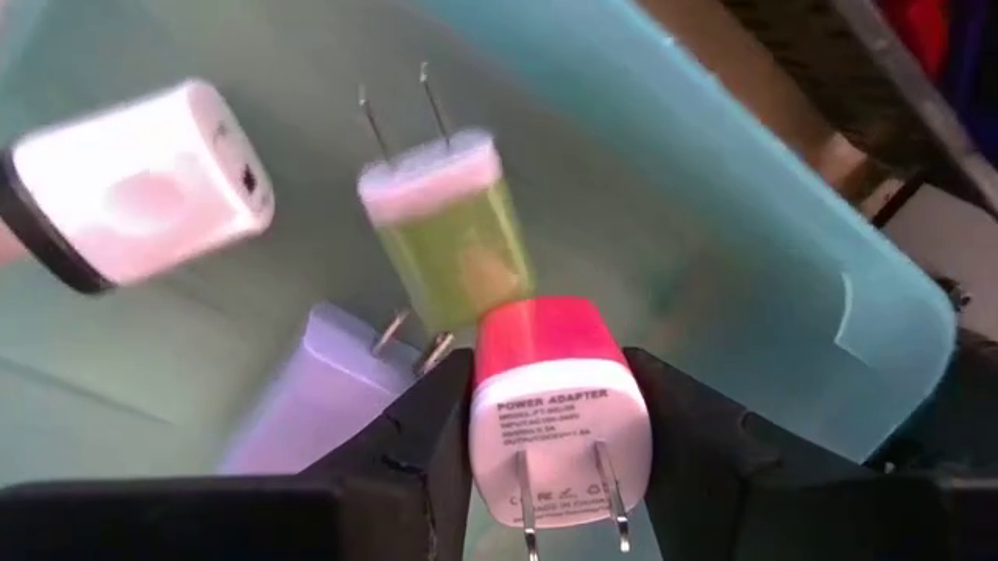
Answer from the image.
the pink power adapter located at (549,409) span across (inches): 1.1
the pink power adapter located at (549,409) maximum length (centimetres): 4.2
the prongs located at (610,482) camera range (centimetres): 8.1
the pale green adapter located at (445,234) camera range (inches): 3.8
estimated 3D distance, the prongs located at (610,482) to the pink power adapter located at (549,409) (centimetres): 1.6
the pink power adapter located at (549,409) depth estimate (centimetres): 7.9
